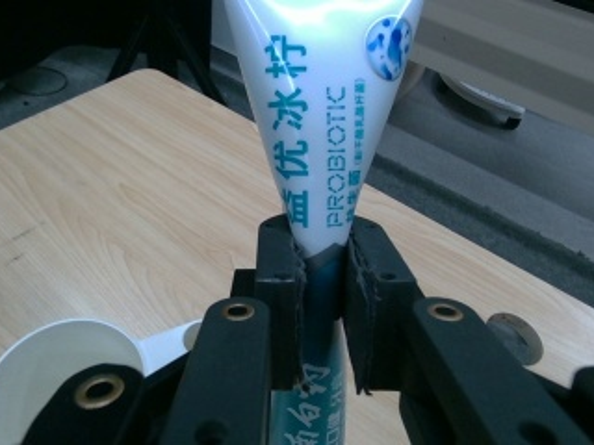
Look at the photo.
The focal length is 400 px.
Q1. The tube at pixel 320,119 and the white cup at pixel 41,377: distance? (Unit: cm) Answer in a sentence.
A1. It comes to 23 cm.

Q2. Tell me the distance from the viewpoint to the white cup at pixel 41,377. (Unit: cm) Answer in a sentence.
A2. It's about 22 cm away.

Q3. By what amount is the spot at pixel 578,84 deeper than the spot at pixel 353,167? (Unit: cm) Answer in a sentence.
A3. The spot at pixel 578,84 is farther by 102 cm.

Q4. Find out if the spot at pixel 103,284 is farther than 53 cm from the camera
Answer yes or no.
A4. no

Q5. the tube at pixel 320,119 or the spot at pixel 490,277 nearer to camera
Answer in a sentence.
A5. The closer one is the tube at pixel 320,119.

Q6. Along the viewing direction, how far away is the spot at pixel 41,63? (Unit: cm) Tell me briefly.
A6. About 153 cm from the camera.

Q7. From the camera, how far is the spot at pixel 103,119? (Unit: cm) Tell me briefly.
A7. Roughly 46 cm.

Q8. Compute the norm of the vector from the spot at pixel 490,277 to the spot at pixel 17,240. (Unit: cm) Tell me briefly.
A8. ~44 cm

